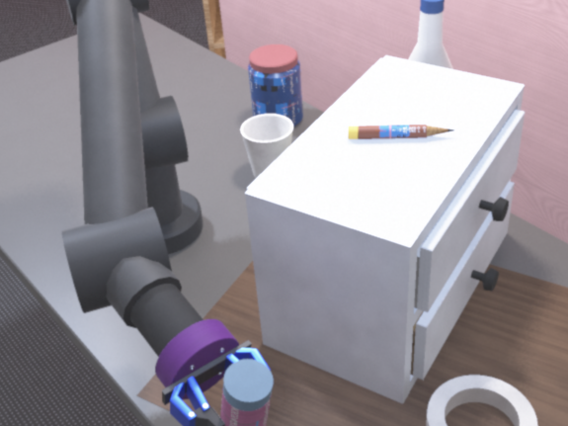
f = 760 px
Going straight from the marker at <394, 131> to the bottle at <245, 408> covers 345 millimetres.
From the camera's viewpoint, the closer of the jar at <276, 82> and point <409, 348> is point <409, 348>.
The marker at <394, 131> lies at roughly 829 millimetres from the camera.
